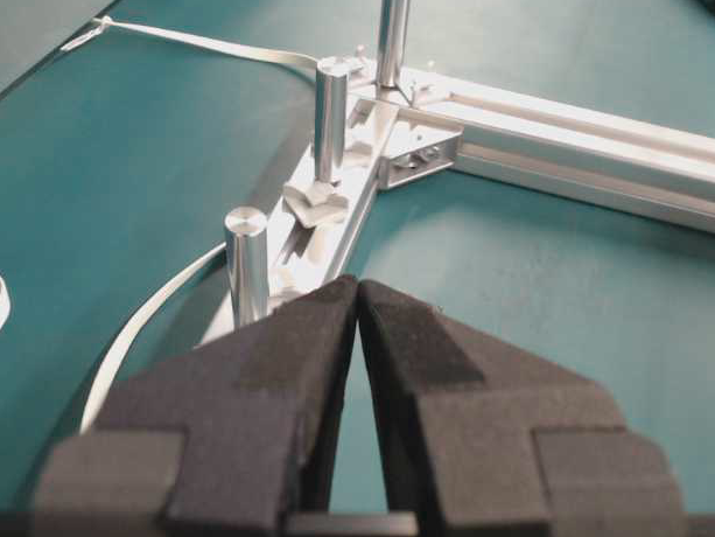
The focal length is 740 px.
Between the spot at pixel (x=541, y=272) and the spot at pixel (x=301, y=49), the one that lies farther from the camera is the spot at pixel (x=301, y=49).
Between the spot at pixel (x=184, y=307) and the spot at pixel (x=244, y=148), the one lying at greater depth is the spot at pixel (x=244, y=148).
From the lens, the spot at pixel (x=595, y=243) is about 32.8 centimeters away.
A straight line from the spot at pixel (x=244, y=148) to the spot at pixel (x=595, y=243) would be 16.6 centimeters long.
